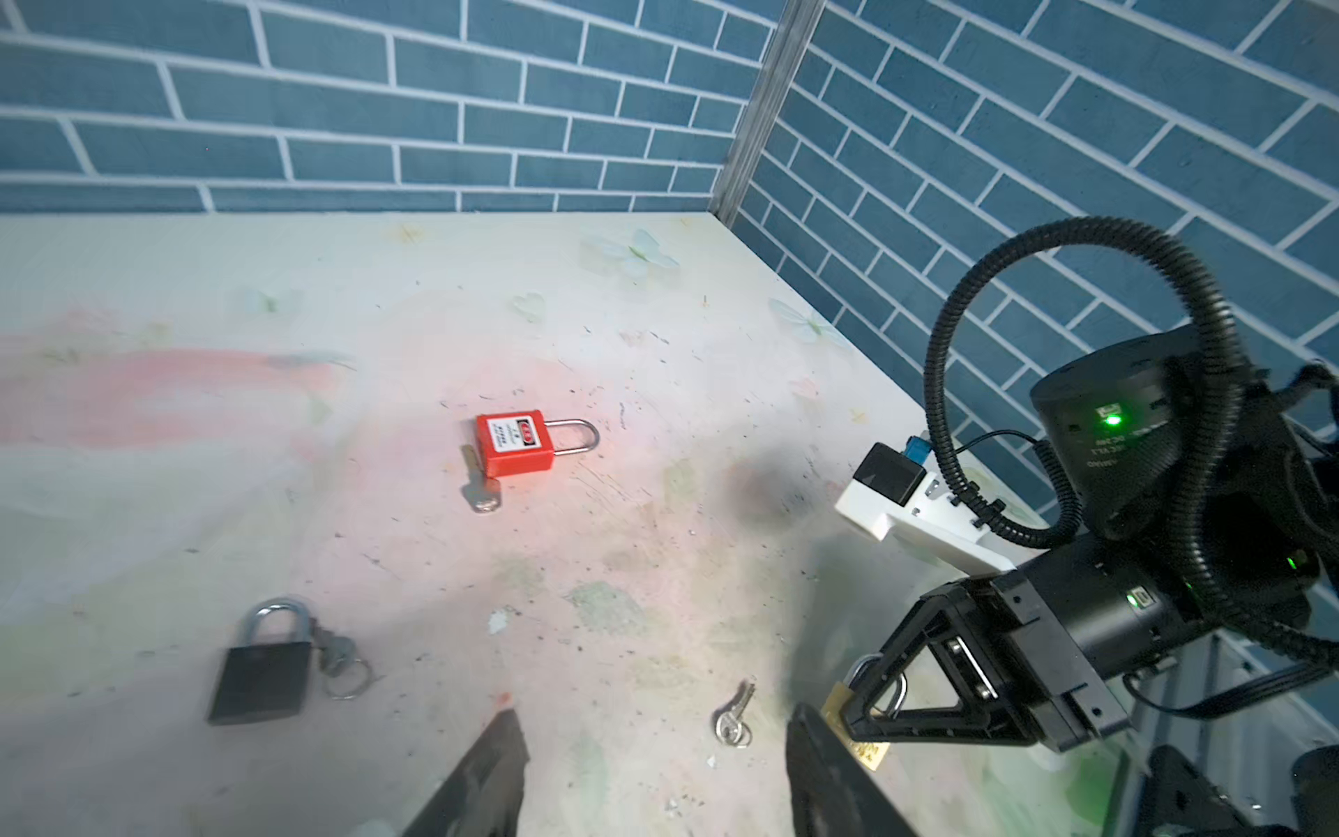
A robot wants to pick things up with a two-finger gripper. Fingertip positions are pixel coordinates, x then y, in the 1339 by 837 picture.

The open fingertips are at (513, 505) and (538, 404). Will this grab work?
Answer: Yes

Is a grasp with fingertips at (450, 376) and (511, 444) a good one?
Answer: No

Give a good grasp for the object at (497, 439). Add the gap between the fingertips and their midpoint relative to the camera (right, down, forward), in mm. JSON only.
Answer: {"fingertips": [[462, 455], [559, 444]], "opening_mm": 67, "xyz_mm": [-98, -5, 332]}

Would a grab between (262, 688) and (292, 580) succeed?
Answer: No

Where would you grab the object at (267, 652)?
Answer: [[192, 695], [339, 679]]

